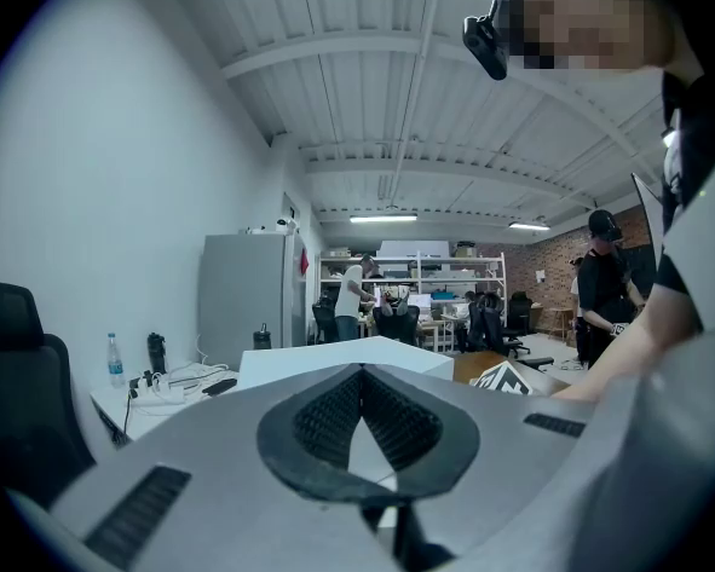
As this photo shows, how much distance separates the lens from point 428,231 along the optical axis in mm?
3794

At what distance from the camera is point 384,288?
1939 mm

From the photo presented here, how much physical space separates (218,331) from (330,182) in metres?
2.65

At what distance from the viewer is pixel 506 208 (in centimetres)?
299.1

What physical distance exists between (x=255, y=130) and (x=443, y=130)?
1939 millimetres

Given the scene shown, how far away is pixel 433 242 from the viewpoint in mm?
3849

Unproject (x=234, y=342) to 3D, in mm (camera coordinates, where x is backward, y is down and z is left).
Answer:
(-858, 312, 661)

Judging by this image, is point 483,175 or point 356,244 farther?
point 356,244

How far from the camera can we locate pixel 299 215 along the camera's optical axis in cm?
203.2

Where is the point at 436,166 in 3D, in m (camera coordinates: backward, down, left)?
(-2.011, -1.570, -1.037)

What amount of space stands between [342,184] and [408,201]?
1326 millimetres

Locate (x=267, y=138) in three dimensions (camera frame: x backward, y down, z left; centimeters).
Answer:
(-153.2, -160.8, 99.0)

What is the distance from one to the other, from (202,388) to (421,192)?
358.0 centimetres

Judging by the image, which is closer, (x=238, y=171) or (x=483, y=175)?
(x=238, y=171)

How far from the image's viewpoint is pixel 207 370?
745 millimetres

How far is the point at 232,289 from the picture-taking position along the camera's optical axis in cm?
87.1

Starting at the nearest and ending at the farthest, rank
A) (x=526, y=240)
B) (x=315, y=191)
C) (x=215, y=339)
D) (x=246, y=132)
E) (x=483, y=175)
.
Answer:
1. (x=215, y=339)
2. (x=246, y=132)
3. (x=483, y=175)
4. (x=315, y=191)
5. (x=526, y=240)

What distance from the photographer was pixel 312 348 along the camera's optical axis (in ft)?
1.64

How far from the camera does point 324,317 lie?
8.245ft

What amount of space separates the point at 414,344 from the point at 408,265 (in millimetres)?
2187

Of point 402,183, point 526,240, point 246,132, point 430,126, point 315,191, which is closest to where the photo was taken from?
point 246,132

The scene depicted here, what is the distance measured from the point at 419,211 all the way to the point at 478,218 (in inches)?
54.57
